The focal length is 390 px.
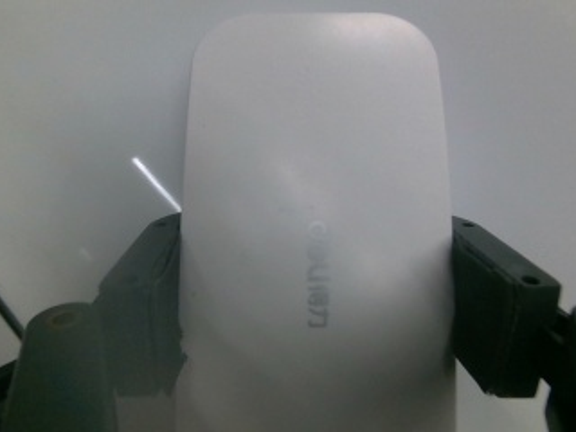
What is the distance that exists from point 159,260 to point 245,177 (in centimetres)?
2.5

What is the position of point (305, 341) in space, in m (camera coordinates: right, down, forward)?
(0.003, 0.026, 0.080)

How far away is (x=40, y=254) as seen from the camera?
0.11m

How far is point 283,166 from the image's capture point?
0.09 m

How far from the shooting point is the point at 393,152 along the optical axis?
8.7 cm

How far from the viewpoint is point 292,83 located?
89 millimetres

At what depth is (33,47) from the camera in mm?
123

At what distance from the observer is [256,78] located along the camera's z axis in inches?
3.53

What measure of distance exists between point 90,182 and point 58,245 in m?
0.02

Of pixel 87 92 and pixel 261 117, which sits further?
pixel 87 92

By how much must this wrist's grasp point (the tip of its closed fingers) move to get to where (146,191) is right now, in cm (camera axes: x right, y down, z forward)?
(-4.7, -1.4, 0.4)

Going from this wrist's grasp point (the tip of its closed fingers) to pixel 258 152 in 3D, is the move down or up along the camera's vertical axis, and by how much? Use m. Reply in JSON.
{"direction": "up", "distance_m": 0.020}

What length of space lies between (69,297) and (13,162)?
1.81 inches

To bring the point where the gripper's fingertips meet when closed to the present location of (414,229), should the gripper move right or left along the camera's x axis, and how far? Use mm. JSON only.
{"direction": "right", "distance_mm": 23}

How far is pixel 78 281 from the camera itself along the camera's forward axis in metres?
0.11

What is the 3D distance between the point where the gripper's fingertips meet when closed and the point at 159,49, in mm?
76

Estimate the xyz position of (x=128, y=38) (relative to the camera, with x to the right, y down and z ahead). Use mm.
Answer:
(-52, -57, 124)

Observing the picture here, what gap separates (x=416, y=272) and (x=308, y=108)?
4.3 cm

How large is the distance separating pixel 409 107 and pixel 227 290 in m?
0.06

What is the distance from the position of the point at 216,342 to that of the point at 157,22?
10.3 cm

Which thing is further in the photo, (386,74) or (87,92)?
(87,92)

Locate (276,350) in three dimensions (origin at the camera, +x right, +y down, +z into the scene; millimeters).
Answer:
(-2, 28, 80)

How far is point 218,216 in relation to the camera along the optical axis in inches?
3.28

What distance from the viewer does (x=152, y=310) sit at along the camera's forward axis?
0.07 metres

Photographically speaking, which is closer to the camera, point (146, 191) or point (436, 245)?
point (436, 245)
